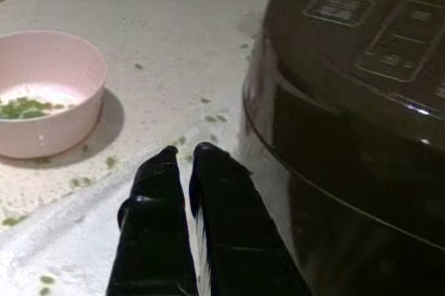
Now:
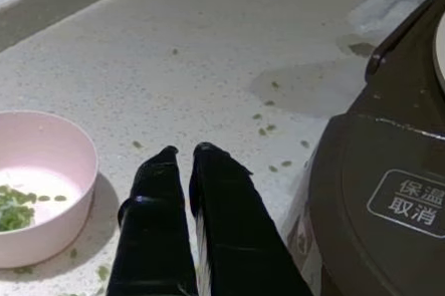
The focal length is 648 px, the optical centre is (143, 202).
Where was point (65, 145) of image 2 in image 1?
[77, 60]
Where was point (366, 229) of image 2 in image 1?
[302, 31]
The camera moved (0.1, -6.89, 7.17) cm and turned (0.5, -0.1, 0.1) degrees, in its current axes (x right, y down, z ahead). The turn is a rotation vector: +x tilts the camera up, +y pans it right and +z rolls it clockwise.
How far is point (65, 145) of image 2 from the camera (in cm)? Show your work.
Match in image 1: (77, 60)
Lens distortion: small
Corrected for the turn = (77, 60) rotated by (-0.5, 0.1, -0.1) degrees = (78, 66)
Parallax in y = 66 - 145 = -79 px
Pixels from centre = 66 - 202 = -136 px
Depth = (focal length * move down - pixels from centre * move ahead) / parallax = (648 * (-6.89) - (-136) * 7.17) / (-79) = (-4464.72 - (-975.12)) / (-79) = -3489.6 / (-79) = 44.2 cm
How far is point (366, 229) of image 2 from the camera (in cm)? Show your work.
Match in image 1: (302, 31)
Lens distortion: small
Corrected for the turn = (302, 31) rotated by (-0.5, 0.1, -0.1) degrees = (303, 37)
Parallax in y = 37 - 229 = -192 px
Pixels from centre = 37 - 202 = -165 px
Depth = (focal length * move down - pixels from centre * move ahead) / parallax = (648 * (-6.89) - (-165) * 7.17) / (-192) = (-4464.72 - (-1183.05)) / (-192) = -3281.67 / (-192) = 17.1 cm
